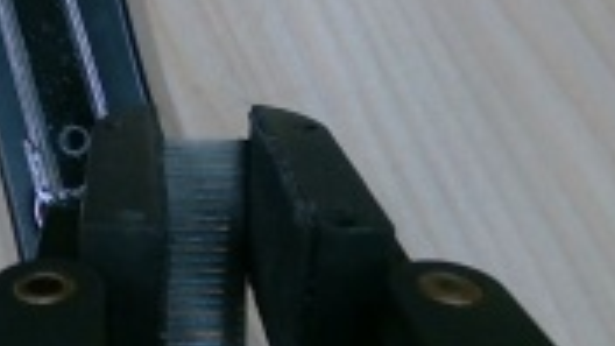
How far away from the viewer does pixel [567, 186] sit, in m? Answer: 0.21
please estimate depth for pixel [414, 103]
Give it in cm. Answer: 21
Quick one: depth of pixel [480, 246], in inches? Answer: 8
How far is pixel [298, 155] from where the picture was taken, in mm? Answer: 88
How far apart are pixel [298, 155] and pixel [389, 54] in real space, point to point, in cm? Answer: 12
